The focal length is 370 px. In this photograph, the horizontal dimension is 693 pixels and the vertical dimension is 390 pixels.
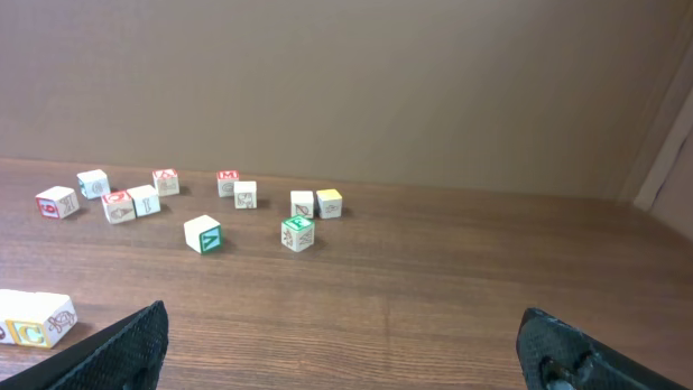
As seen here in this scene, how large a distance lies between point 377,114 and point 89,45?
450 mm

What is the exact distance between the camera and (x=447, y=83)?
22.22 inches

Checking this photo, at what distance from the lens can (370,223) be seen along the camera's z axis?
510 mm

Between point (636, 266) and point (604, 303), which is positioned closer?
point (604, 303)

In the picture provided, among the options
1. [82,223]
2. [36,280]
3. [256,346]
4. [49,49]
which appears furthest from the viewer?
[49,49]

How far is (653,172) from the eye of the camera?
62.0 centimetres

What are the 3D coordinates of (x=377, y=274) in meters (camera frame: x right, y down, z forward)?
(0.035, 0.089, 0.411)

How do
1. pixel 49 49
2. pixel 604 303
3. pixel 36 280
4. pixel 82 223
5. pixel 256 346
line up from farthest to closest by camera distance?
pixel 49 49 → pixel 82 223 → pixel 604 303 → pixel 36 280 → pixel 256 346

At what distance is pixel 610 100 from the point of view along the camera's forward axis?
57.6 centimetres

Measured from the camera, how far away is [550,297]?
1.309 feet

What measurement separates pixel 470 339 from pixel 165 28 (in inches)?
22.38

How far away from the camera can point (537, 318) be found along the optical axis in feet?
0.287

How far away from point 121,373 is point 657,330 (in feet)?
1.551

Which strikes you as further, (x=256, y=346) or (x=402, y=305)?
(x=402, y=305)

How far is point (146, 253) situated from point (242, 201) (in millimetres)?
144

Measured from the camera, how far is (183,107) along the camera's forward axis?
0.579 m

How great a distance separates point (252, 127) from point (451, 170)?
1.130ft

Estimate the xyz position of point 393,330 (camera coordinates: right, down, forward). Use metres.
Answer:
(0.043, 0.125, 0.339)

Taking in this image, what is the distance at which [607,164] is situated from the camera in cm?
62.7

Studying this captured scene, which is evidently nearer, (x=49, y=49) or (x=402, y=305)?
(x=402, y=305)

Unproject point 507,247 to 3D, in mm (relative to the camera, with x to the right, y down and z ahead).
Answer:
(214, 69, 485)

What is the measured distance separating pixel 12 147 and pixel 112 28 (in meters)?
0.290

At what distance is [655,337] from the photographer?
35.6 centimetres
